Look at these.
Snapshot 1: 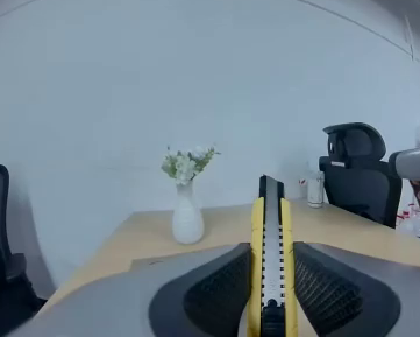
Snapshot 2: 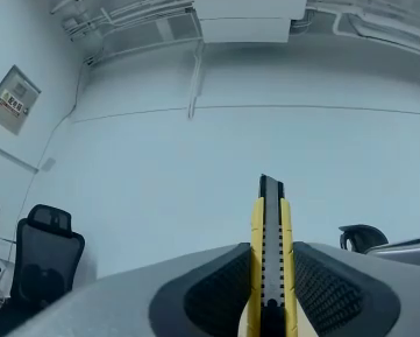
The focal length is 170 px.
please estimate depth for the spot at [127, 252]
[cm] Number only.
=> 126.9
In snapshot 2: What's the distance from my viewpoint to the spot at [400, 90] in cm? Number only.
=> 102.2
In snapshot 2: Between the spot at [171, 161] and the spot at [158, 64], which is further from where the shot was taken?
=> spot at [158, 64]
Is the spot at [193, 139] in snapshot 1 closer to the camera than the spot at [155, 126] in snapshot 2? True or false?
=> true
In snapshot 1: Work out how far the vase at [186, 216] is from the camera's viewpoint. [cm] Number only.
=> 56.3
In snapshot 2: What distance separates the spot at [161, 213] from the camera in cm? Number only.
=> 129.9
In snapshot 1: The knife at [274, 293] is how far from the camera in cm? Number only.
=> 9.5
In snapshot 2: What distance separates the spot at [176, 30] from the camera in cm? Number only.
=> 192.1
